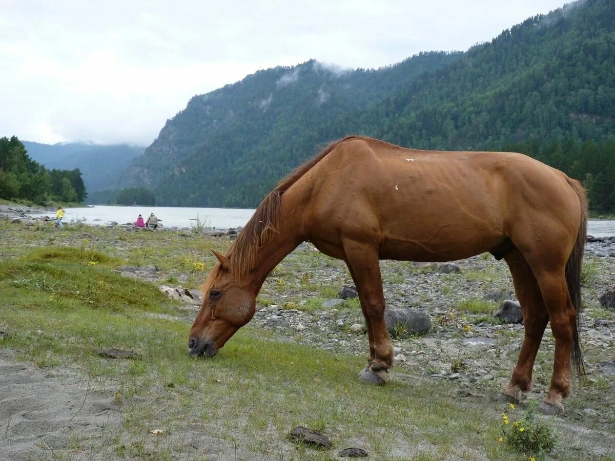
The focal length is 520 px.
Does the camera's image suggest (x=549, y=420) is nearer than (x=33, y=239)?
Yes

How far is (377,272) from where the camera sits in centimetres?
661

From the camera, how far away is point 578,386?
23.2ft

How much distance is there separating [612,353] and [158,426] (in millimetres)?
7690

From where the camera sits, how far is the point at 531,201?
6.27 metres

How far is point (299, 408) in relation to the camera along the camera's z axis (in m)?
4.73

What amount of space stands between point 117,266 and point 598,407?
15.1m

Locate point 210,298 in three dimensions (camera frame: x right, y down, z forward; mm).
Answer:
(-1309, 915, 7016)

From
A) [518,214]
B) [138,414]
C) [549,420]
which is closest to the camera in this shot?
[138,414]

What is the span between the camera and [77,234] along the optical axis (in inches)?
1253

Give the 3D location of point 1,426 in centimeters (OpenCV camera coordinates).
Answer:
(-225, 144, 383)

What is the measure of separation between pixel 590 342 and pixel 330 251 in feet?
17.6

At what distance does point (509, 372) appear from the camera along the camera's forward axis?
8008 millimetres

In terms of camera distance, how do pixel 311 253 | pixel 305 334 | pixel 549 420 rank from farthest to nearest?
1. pixel 311 253
2. pixel 305 334
3. pixel 549 420

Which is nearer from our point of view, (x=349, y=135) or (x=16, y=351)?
(x=16, y=351)

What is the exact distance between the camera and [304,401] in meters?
5.03

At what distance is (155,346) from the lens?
6934mm

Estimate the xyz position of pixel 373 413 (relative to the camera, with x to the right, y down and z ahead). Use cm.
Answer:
(63, 173, 491)

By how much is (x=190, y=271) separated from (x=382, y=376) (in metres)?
13.2

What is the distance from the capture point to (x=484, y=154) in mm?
6809

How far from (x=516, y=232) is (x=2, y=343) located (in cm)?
612

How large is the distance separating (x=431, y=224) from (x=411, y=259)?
613 mm
